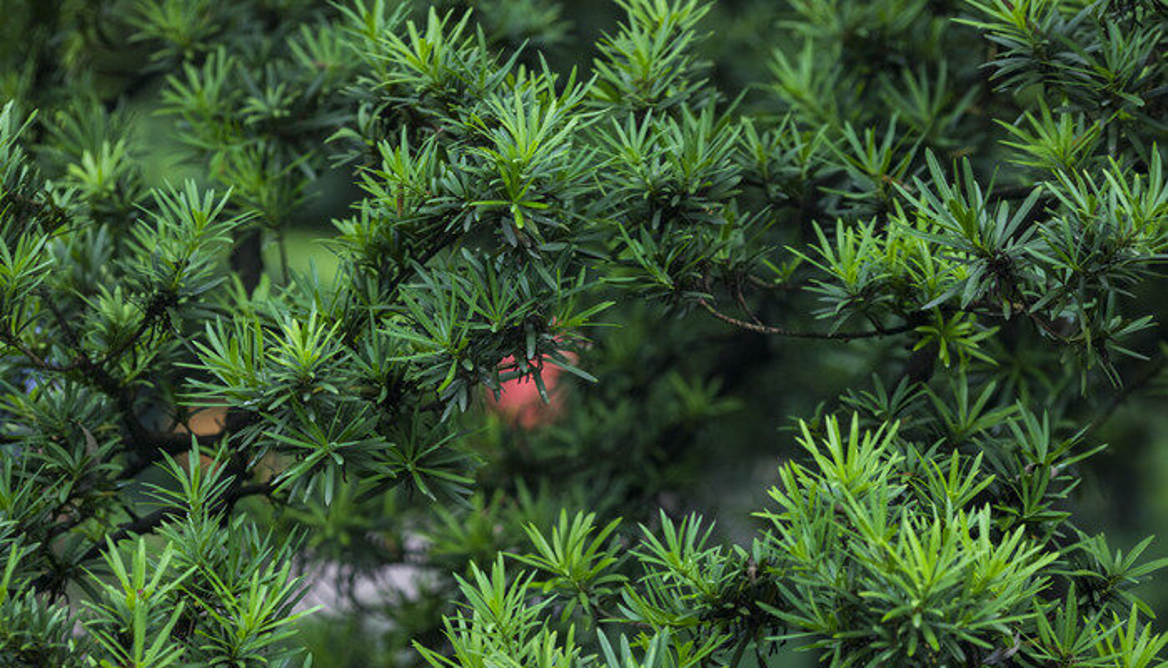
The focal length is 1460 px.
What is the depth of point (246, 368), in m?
0.955
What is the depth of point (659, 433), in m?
1.487
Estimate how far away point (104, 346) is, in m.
1.065
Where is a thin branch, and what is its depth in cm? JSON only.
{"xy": [800, 331], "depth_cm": 106.8}
